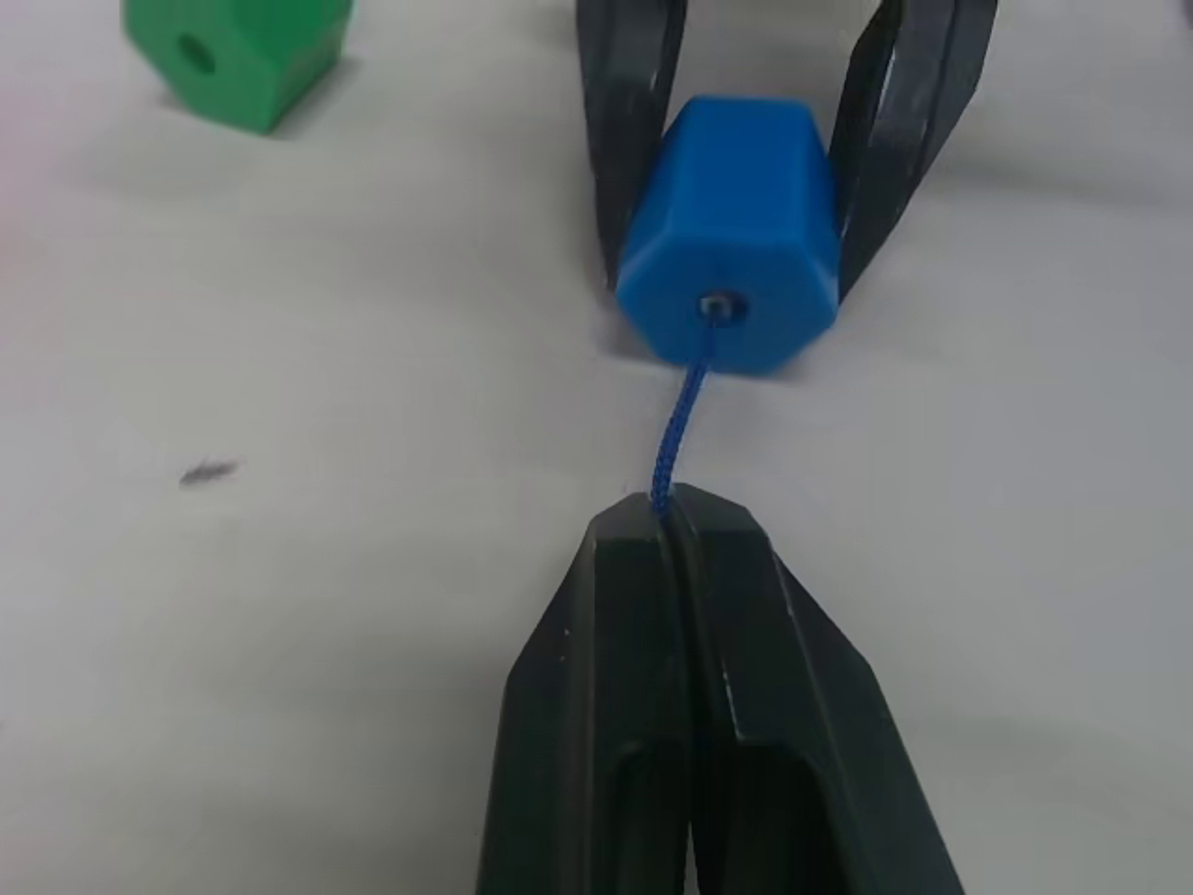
Order the green block near 237,60 and the blue block near 735,222 by distance to the camera: which is closest? -> The blue block.
Does the blue block near 735,222 measure less than 2.8 in from side to side? (Y/N) -> Y.
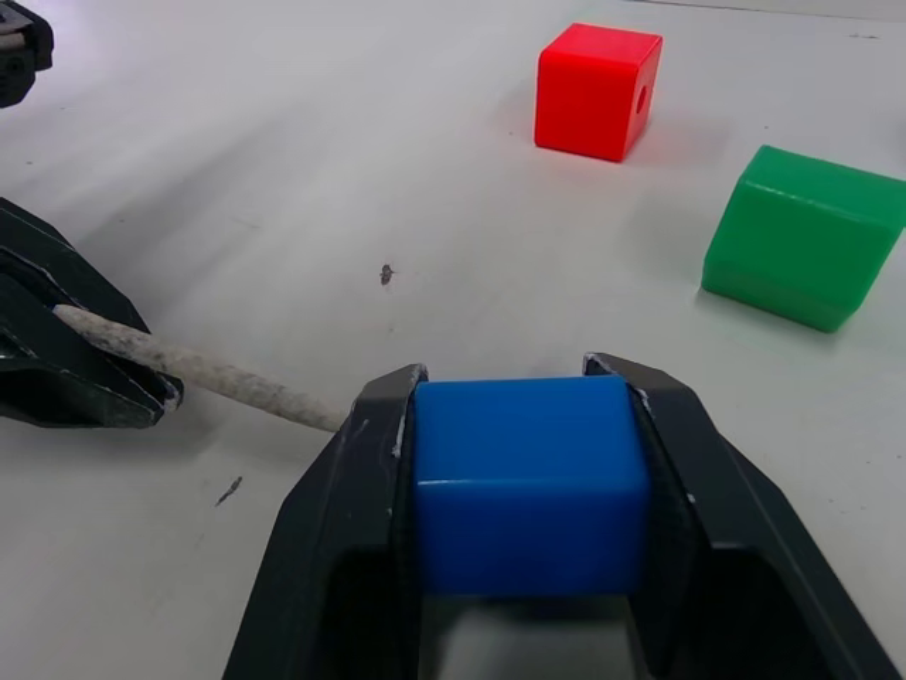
Order the green block near 810,227 and the blue block near 532,475 by distance to the camera: which is closest? -> The blue block.
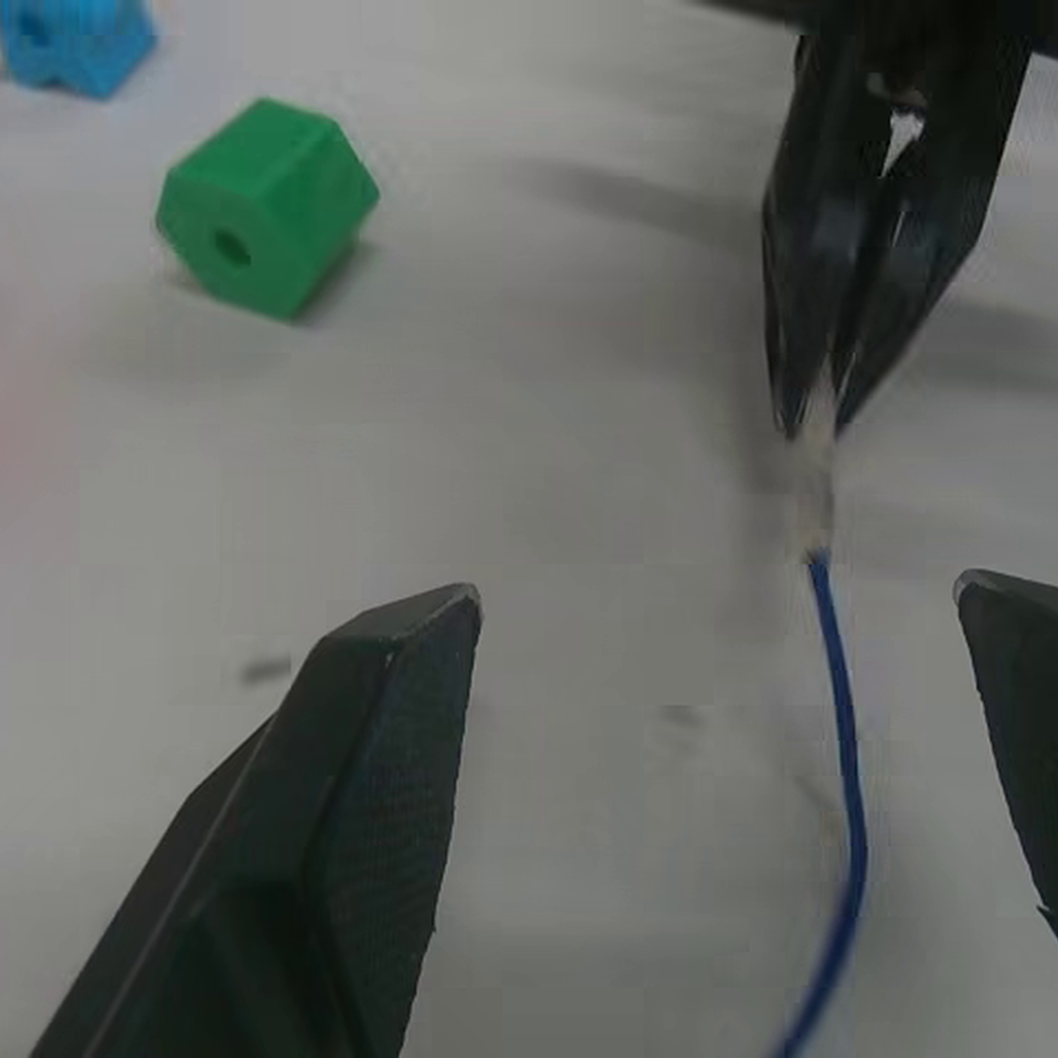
Order the green block near 263,208 and the blue block near 82,45 by distance to the camera: which is closest? -> The green block.
